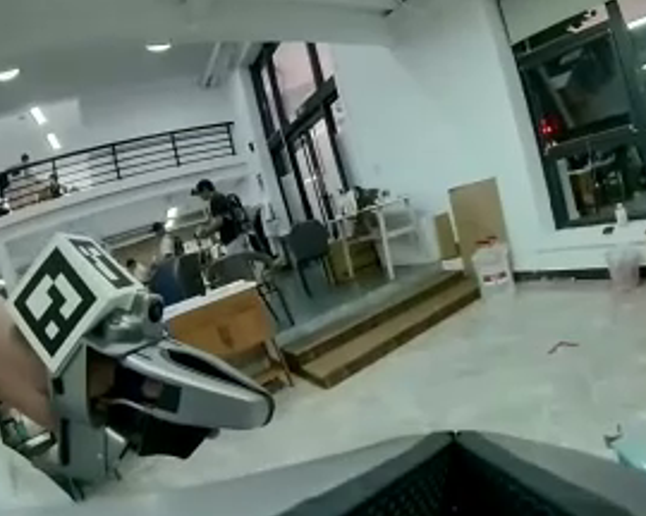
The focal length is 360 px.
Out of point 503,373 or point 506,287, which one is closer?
point 503,373

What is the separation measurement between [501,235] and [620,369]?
74.06 inches

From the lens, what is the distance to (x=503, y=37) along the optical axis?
249.1 cm

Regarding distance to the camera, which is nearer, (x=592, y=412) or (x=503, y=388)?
(x=592, y=412)

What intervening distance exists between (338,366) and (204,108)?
21.468ft

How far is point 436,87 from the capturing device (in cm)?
310.0

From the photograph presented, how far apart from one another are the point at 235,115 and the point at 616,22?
6893mm

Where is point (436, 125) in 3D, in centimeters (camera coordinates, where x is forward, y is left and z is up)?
(324.7, -102.3, 128.9)

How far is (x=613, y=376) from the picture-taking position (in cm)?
116.4

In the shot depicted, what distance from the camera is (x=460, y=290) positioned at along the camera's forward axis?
2.938m

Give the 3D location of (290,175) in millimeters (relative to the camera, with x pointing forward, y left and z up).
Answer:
(6860, 626, 1499)

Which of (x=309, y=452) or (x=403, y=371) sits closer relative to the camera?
(x=309, y=452)

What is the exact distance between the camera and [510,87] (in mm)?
2485

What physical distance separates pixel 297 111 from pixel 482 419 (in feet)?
17.976

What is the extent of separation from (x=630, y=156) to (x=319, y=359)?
2.742 metres

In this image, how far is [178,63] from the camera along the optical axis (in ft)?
20.627

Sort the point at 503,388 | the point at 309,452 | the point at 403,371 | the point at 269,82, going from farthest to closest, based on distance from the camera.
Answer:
the point at 269,82 → the point at 403,371 → the point at 309,452 → the point at 503,388

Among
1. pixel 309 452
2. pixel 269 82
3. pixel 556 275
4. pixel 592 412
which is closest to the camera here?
pixel 592 412

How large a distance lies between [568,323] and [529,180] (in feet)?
4.261

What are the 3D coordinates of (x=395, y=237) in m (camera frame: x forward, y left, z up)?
(3.965, -0.784, 0.223)

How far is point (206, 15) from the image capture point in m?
2.625

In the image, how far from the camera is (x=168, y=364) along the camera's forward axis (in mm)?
270

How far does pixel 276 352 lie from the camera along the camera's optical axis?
2620mm
